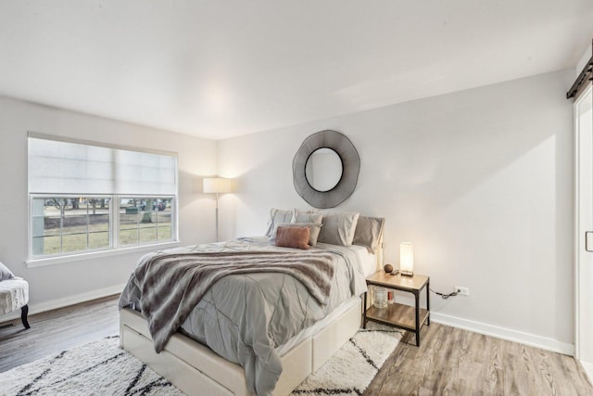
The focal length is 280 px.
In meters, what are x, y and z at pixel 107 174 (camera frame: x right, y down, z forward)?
(-2.68, -0.33, 3.95)

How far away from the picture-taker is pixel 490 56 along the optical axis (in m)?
2.27

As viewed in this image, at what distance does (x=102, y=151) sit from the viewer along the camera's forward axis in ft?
12.8

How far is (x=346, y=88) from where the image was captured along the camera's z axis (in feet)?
9.61

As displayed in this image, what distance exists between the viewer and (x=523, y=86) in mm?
2625

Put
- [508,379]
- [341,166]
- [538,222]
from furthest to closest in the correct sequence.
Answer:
[341,166]
[538,222]
[508,379]

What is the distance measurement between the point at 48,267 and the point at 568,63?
5799 mm

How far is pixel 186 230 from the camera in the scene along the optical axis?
488 centimetres

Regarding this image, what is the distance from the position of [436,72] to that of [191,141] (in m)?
3.97

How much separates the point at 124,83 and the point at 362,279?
120 inches

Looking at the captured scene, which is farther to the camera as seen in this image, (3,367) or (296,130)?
(296,130)

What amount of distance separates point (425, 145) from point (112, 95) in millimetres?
3526

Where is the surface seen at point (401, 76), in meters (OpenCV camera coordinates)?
(0.99, -1.15, 2.64)

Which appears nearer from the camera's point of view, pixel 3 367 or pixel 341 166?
pixel 3 367

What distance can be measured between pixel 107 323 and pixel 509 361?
3.88m

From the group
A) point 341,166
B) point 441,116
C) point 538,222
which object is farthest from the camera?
point 341,166

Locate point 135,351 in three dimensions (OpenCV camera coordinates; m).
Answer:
(-1.34, 1.29, 2.34)

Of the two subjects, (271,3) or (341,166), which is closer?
(271,3)

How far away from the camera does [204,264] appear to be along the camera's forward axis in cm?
217

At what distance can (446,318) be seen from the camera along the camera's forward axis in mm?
2988

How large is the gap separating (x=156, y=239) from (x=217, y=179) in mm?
1383

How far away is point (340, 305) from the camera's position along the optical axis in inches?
98.8

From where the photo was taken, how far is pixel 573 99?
2.42 metres
